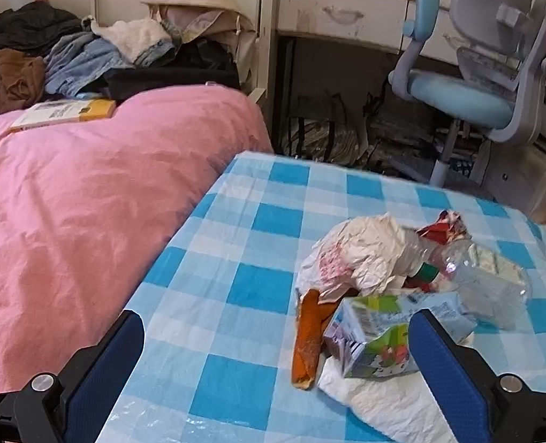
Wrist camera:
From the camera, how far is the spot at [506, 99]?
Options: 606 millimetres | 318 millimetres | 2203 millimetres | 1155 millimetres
606 millimetres
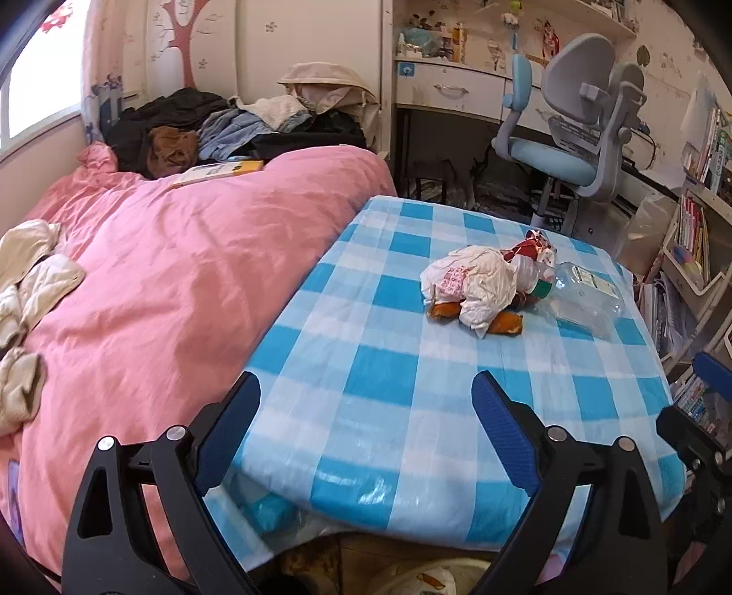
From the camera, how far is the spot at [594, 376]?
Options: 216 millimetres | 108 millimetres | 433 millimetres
216 millimetres
